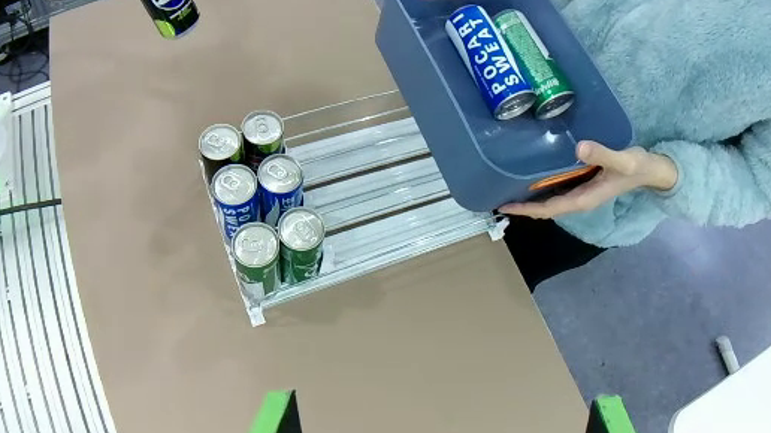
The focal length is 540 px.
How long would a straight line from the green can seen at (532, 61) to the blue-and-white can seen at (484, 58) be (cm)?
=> It comes to 5.4 centimetres.
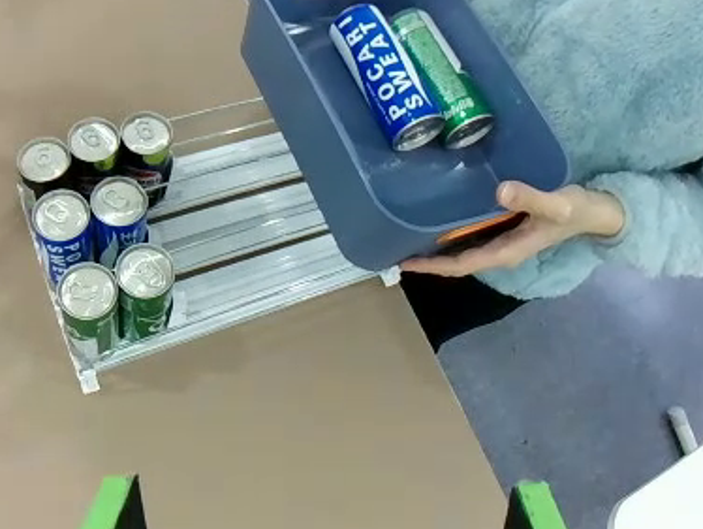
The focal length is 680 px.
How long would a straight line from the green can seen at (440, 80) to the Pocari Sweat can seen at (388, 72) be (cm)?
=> It comes to 4.8 centimetres.
